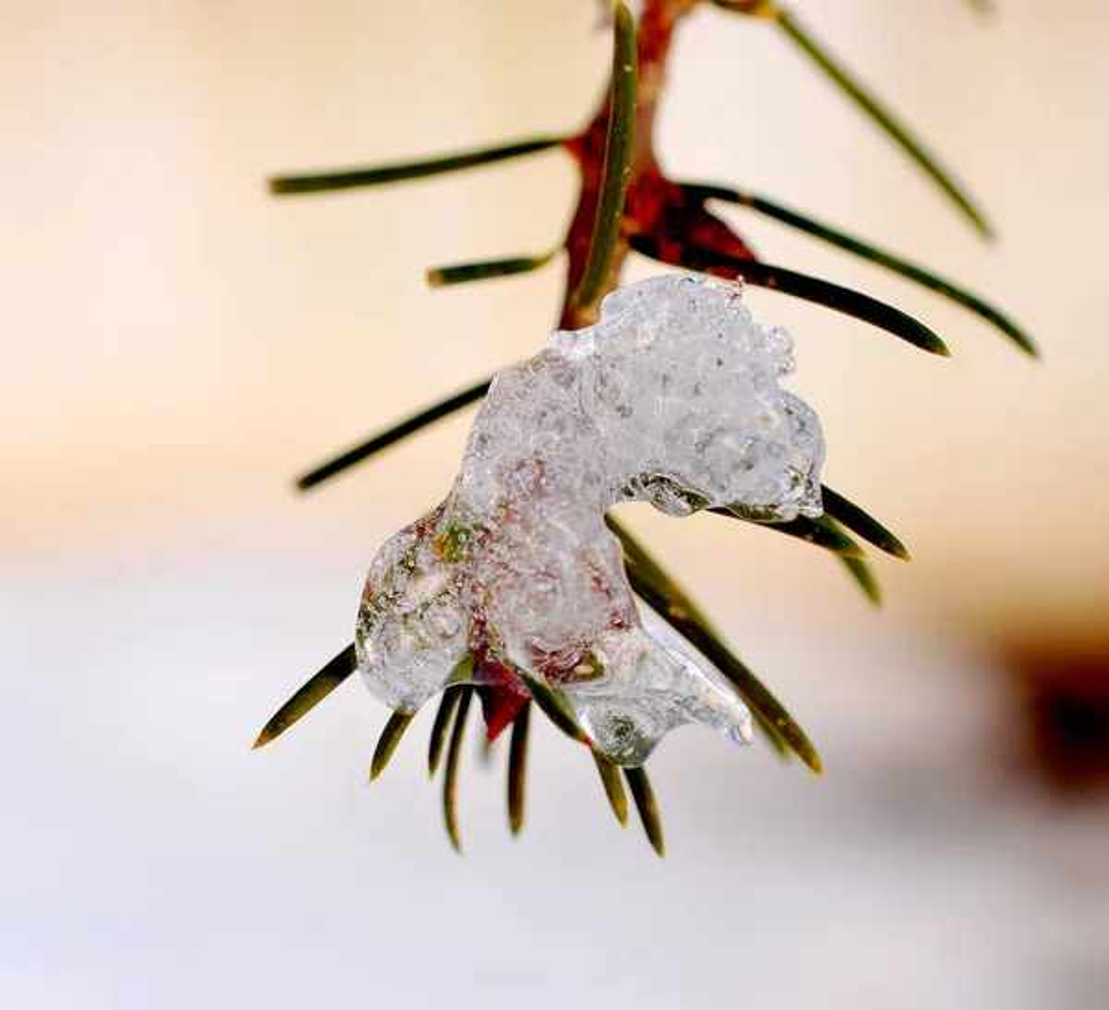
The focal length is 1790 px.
Tell me how long the green pine needle at pixel <871, 254> is, end to end. Answer in cm. Roughly is fine. Answer in JSON. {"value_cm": 2}
Could you estimate how far the clear ice chunk is from the camera? Answer in cm. Roughly is fine. Answer in JSON. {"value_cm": 7}
The clear ice chunk less wide than 3 centimeters? Answer in JSON. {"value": true}
How much distance separates the camera from the green pine needle at pixel <871, 254>? Answer in cm. Roughly is fine. Answer in JSON. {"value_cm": 9}
